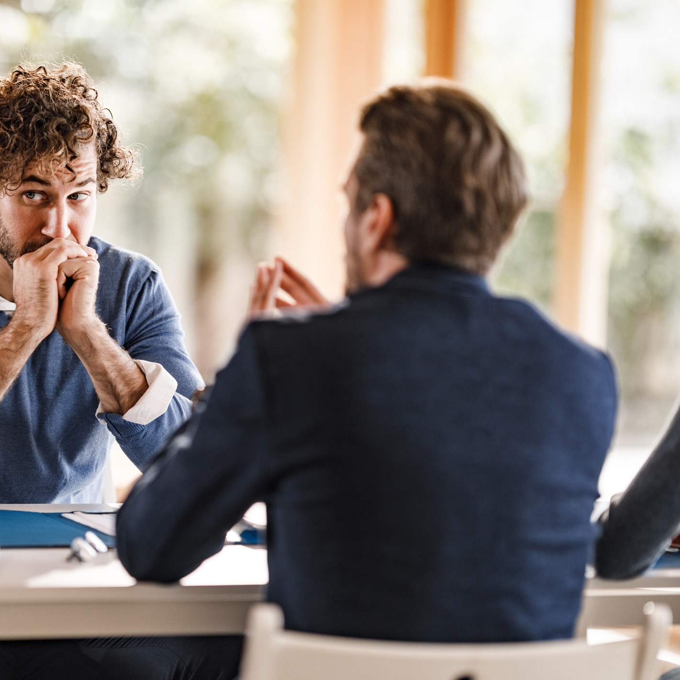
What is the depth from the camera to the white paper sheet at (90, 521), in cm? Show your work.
Edge pixels: (62, 516), (116, 518)
Actual span across the line of sight ~ 6.9 cm
Apparent span = sqrt((116 - 62)**2 + (518 - 516)**2) = 54 px
Focal length ~ 2420 px
Distance = focal length * actual span / apparent span = 2420 * 6.9 / 54 = 309.2 cm
